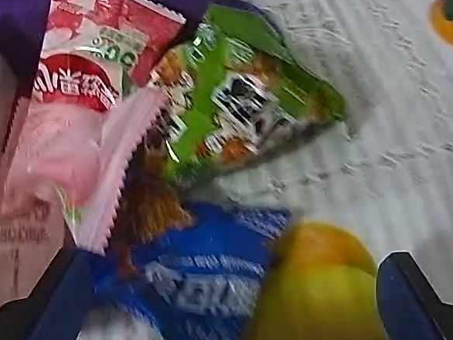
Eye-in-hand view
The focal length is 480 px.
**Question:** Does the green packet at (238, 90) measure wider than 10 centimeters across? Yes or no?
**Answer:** no

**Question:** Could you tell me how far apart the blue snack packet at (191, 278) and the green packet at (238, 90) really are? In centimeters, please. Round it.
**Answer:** It comes to 6 centimeters.

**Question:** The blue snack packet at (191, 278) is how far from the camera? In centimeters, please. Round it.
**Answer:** Somewhere near 13 centimeters.

